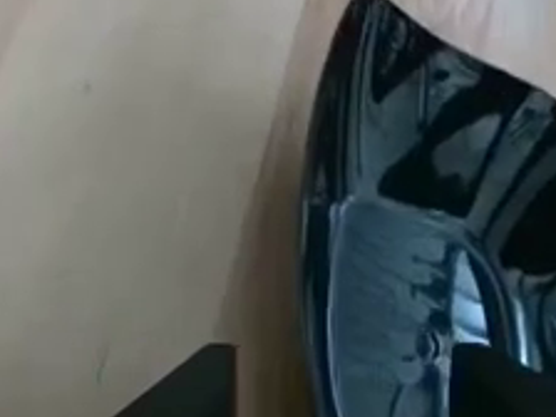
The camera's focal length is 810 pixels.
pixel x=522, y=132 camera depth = 12.5 cm
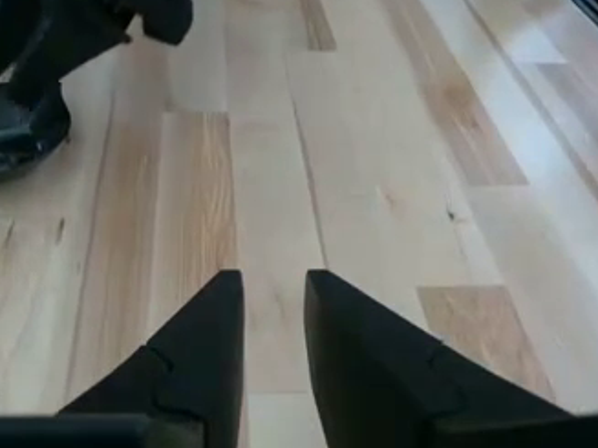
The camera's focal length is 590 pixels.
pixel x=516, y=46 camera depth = 47.8 cm
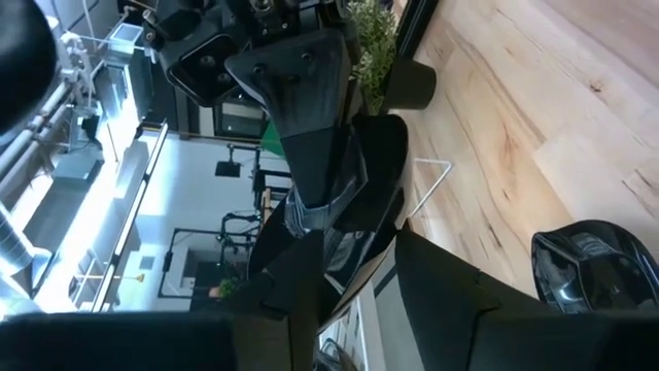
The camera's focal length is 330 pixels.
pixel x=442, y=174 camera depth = 43.9 cm
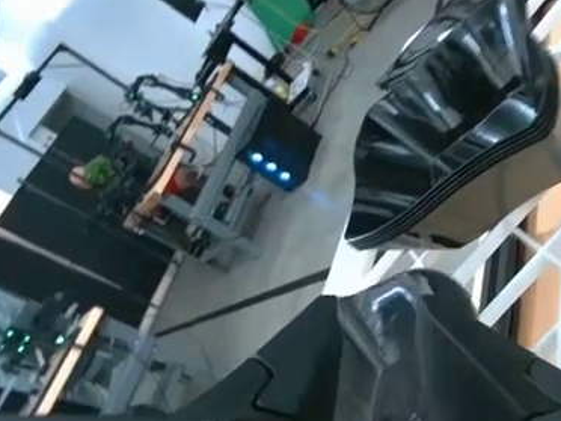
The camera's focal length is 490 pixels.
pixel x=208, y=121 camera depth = 353.9 cm
